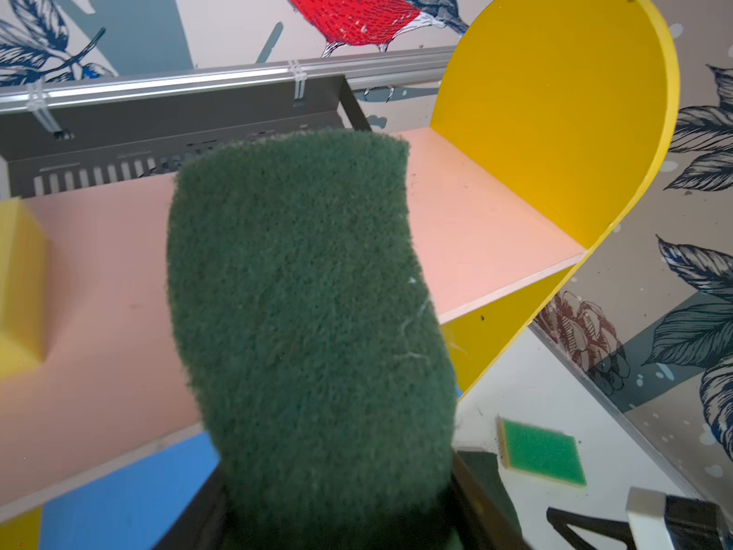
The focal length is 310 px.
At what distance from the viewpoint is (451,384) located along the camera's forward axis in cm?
6.7

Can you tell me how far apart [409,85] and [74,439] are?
1.969 feet

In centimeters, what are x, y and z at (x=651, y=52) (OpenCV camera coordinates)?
(16.0, -11.8, 18.8)

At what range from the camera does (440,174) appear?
293mm

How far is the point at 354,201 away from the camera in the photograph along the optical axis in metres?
0.07

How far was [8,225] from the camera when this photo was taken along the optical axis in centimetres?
14.9

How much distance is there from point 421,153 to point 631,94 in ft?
0.51

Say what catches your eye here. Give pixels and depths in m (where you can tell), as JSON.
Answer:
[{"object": "dark-green sponge", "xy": [304, 310]}, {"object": "pink board", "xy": [471, 228], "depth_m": 0.248}]

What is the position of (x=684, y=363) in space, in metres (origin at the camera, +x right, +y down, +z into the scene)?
(0.507, 0.133, 0.551)

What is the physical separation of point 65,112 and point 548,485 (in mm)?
799

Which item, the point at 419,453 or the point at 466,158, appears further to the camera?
the point at 466,158

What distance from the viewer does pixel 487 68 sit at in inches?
10.84

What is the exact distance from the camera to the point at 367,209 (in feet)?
0.23

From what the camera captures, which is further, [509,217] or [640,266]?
[640,266]

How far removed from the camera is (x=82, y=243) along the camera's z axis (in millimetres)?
185

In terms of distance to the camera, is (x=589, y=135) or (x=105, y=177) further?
(x=105, y=177)

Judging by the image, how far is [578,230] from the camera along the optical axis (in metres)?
0.25

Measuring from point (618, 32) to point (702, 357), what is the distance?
1.819 feet
